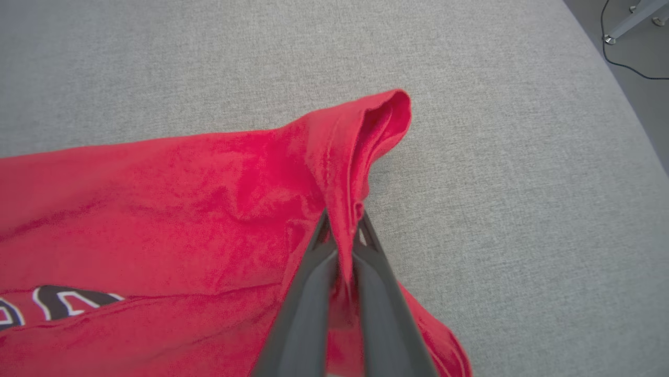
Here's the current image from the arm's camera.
camera depth of the spot at [62, 57] = 175 millimetres
larger camera distance the spot at [511, 148] or the spot at [448, 318] = The spot at [511, 148]
camera range to the garment at [183, 199] = 142 millimetres
camera depth of the spot at [137, 229] = 140 millimetres
the spot at [516, 29] depth from viewpoint = 198 millimetres
depth to the spot at [119, 121] = 160 millimetres
the spot at [510, 330] camera distance = 134 millimetres
